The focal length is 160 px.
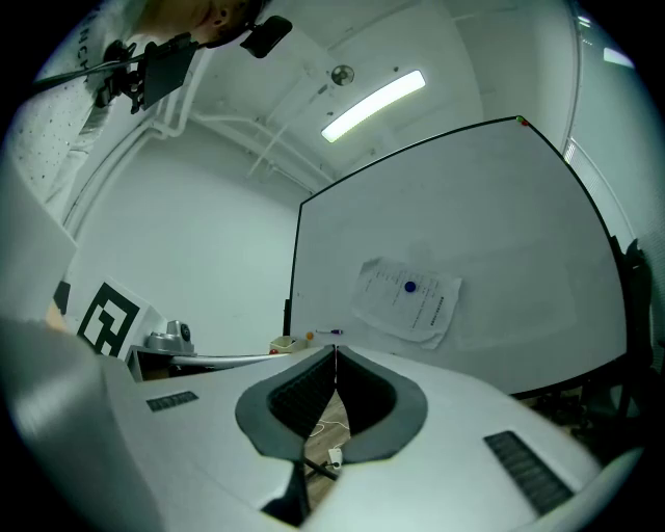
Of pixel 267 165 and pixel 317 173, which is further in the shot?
pixel 317 173

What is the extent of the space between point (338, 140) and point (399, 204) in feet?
7.237

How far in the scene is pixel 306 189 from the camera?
8.020 feet

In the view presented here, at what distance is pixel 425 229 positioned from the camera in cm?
45.8

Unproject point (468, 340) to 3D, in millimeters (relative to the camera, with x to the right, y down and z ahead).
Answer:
(342, 196, 311)

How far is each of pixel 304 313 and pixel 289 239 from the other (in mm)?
1597

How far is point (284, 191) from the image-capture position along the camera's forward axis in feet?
6.954

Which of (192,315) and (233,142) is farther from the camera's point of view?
(233,142)

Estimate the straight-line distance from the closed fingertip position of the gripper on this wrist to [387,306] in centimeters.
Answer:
40.5

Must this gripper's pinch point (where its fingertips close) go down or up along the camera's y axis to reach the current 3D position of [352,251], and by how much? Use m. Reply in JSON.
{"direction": "up", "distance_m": 0.101}

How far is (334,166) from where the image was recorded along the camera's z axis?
2.446 m

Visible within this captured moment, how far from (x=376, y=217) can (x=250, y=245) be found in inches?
61.24

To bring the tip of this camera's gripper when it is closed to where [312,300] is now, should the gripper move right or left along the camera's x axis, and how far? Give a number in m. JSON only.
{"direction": "left", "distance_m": 0.092}

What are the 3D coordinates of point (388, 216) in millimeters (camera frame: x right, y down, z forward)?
(193, -175, 548)

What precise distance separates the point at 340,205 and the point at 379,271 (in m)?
0.379

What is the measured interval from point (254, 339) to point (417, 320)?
1687 millimetres

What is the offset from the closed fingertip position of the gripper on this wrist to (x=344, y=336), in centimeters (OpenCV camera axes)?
(3.8, 20.1, 41.9)

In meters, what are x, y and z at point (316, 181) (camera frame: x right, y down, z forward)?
(-0.317, -1.374, 2.411)

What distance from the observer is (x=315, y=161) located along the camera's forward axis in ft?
7.218

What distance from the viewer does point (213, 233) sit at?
1.362 meters

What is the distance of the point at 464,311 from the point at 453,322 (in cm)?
4.3

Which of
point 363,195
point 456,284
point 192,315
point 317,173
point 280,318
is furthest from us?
point 317,173

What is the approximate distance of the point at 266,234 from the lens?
182.3cm

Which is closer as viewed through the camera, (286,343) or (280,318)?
(286,343)

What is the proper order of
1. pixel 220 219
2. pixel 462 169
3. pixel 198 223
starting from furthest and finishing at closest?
pixel 220 219 → pixel 198 223 → pixel 462 169

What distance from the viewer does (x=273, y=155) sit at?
70.97 inches

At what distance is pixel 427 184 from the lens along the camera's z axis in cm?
48.6
